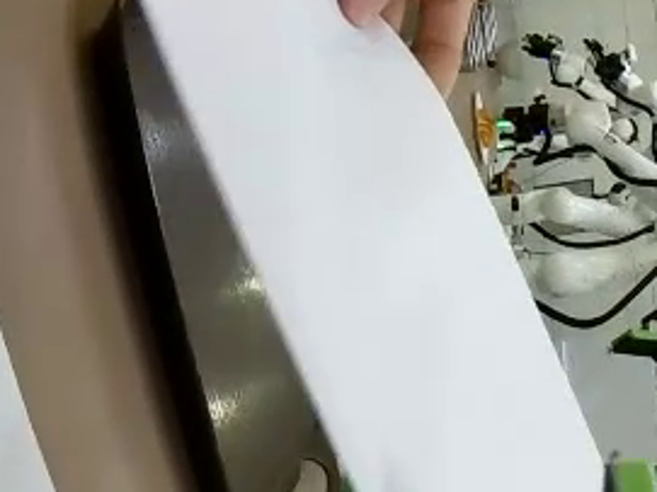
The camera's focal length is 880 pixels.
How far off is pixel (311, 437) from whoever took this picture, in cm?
72.6

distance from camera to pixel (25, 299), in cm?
38.9

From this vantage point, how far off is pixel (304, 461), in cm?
70.3

